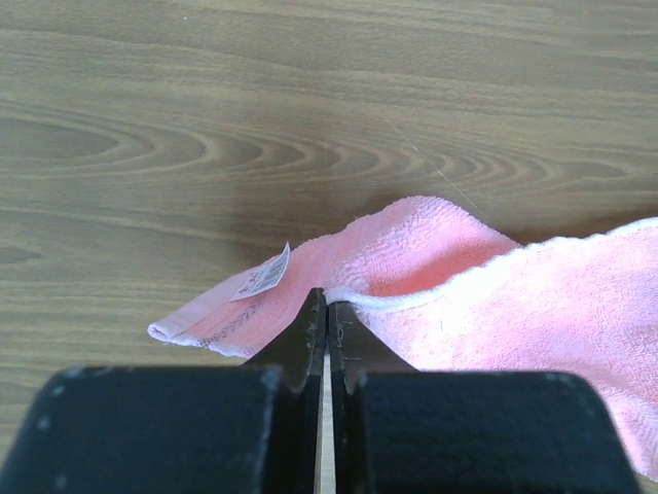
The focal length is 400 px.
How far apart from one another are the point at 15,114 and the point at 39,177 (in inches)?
1.61

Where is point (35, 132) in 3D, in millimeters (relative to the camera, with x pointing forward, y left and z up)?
(253, 187, 71)

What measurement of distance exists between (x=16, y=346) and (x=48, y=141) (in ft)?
0.443

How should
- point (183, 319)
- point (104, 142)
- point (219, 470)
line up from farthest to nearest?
point (104, 142)
point (183, 319)
point (219, 470)

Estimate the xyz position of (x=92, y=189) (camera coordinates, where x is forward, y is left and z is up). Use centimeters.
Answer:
(25.7, 15.4, 3.5)

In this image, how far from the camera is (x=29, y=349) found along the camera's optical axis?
260mm

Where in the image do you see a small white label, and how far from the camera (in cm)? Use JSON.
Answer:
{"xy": [269, 274], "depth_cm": 23.5}

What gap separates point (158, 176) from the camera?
0.259 meters

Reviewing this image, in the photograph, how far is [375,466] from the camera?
0.099 ft

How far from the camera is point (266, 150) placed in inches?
10.32

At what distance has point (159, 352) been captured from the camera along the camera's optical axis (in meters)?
0.265

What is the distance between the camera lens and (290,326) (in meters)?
0.104

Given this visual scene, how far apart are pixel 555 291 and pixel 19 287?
358 millimetres

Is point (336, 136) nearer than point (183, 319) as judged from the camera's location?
No

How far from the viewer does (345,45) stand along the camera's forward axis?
0.261m

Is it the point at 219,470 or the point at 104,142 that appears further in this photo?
the point at 104,142

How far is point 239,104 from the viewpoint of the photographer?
10.21 inches
